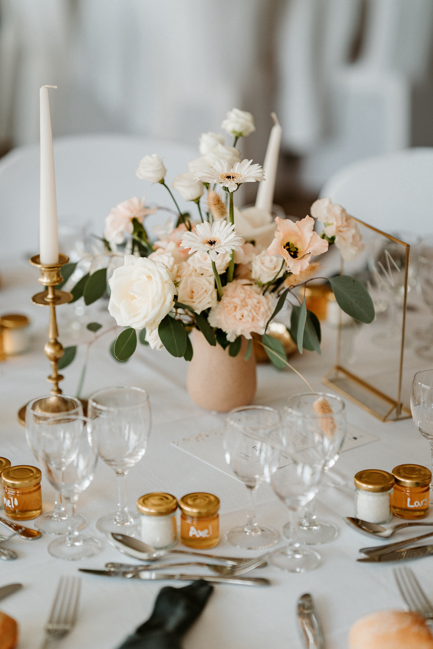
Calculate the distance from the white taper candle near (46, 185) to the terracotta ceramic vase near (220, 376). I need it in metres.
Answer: 0.34
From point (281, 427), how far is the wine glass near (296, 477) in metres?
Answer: 0.06
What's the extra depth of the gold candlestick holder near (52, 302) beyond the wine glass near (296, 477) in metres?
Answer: 0.23
